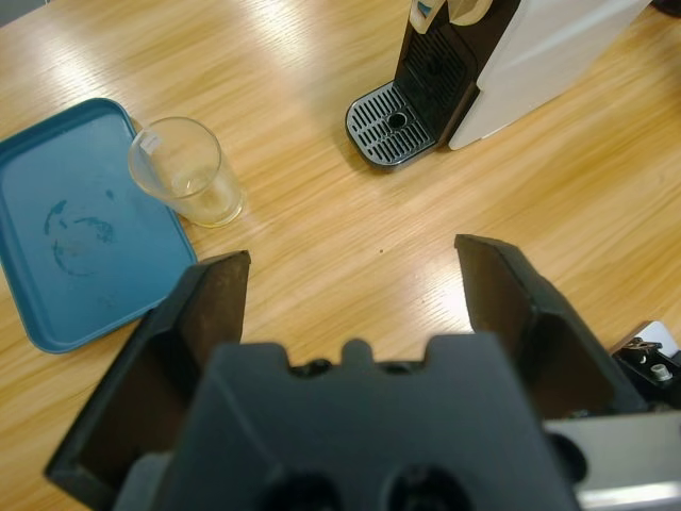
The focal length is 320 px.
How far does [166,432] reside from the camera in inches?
2.92

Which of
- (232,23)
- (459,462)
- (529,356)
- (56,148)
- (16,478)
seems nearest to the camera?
(459,462)

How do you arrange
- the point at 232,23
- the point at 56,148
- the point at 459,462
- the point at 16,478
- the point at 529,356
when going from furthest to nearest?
1. the point at 232,23
2. the point at 56,148
3. the point at 16,478
4. the point at 529,356
5. the point at 459,462

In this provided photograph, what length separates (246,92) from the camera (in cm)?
35.7

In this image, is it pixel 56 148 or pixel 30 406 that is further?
pixel 56 148

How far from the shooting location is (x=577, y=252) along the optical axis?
0.35 meters

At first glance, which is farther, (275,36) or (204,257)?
(275,36)

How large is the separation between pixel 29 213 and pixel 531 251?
535 millimetres

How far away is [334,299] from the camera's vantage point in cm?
32.5

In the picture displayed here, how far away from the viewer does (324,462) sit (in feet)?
0.14

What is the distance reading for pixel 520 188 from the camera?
1.166 feet

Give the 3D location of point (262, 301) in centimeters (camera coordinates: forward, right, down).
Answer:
(32.1, -8.7, 2.6)

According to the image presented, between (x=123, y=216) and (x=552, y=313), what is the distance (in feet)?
1.26

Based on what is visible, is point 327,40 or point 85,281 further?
point 327,40

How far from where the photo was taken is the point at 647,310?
340 millimetres

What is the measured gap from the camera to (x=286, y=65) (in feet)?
1.20

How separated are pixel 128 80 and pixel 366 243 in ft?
1.07

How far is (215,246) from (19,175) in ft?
0.75

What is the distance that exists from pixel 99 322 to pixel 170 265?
0.282 ft

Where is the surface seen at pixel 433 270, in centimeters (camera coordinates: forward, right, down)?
(33.5, 9.1, -0.5)

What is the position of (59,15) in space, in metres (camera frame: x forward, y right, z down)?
(0.361, -0.353, -0.318)

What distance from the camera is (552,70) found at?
288 mm
